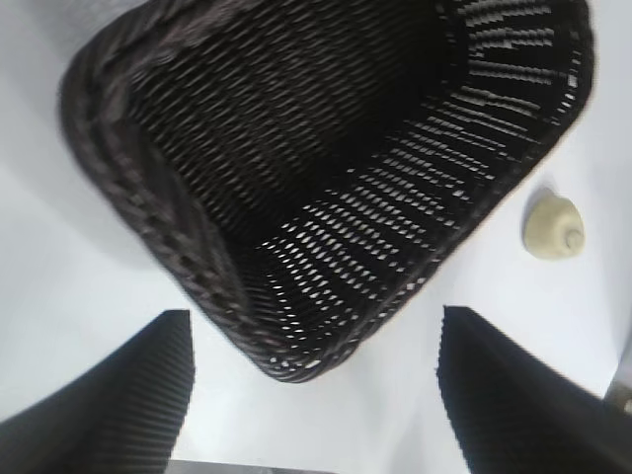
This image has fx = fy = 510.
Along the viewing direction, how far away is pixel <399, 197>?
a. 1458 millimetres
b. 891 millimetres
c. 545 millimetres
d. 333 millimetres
d. 333 millimetres
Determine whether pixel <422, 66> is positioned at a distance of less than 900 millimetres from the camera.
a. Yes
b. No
a. Yes
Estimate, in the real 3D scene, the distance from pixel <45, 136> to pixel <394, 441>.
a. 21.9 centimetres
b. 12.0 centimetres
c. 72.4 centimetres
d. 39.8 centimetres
d. 39.8 centimetres
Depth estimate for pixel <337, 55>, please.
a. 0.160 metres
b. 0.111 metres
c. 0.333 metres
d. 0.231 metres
c. 0.333 metres
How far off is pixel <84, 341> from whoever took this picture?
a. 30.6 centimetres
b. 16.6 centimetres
a. 30.6 centimetres
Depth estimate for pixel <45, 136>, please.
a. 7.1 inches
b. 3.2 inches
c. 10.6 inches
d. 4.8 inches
c. 10.6 inches
